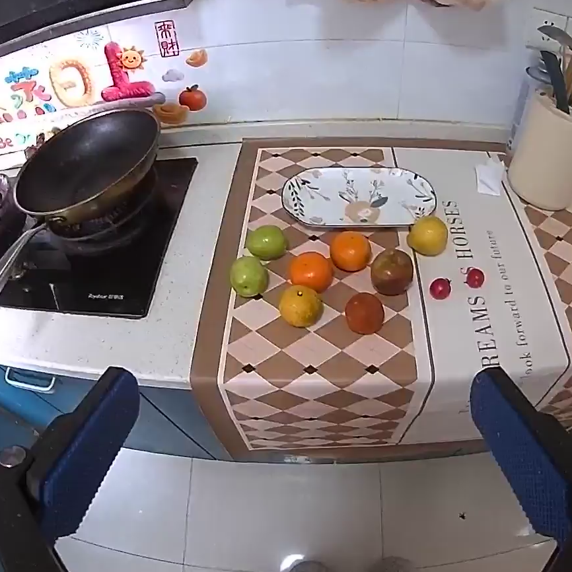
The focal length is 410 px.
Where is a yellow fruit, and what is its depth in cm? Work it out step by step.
Pixel: (427, 236)
Opposite edges: (420, 254), (438, 217)
Apparent size = √((438 - 420)² + (254 - 217)²) = 41 px
Physical size ≈ 6.6 cm
Distance = focal length × physical size / apparent size = 410 × 6.6 / 41 = 66.0 cm
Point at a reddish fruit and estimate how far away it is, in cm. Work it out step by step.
Pixel: (364, 313)
Opposite edges: (364, 292), (364, 334)
Apparent size = 334 - 292 = 42 px
Physical size ≈ 5.8 cm
Distance = focal length × physical size / apparent size = 410 × 5.8 / 42 = 56.6 cm
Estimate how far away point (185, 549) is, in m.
0.933
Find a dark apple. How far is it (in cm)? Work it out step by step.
Pixel: (392, 270)
Opposite edges: (392, 249), (392, 296)
Apparent size = 296 - 249 = 47 px
Physical size ≈ 6.9 cm
Distance = focal length × physical size / apparent size = 410 × 6.9 / 47 = 60.2 cm
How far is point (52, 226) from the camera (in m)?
0.615
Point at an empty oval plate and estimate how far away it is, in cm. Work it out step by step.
Pixel: (358, 197)
Opposite edges: (281, 198), (436, 195)
Apparent size = √((436 - 281)² + (198 - 195)²) = 155 px
Physical size ≈ 28.4 cm
Distance = focal length × physical size / apparent size = 410 × 28.4 / 155 = 75.1 cm
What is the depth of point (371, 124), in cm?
85.2
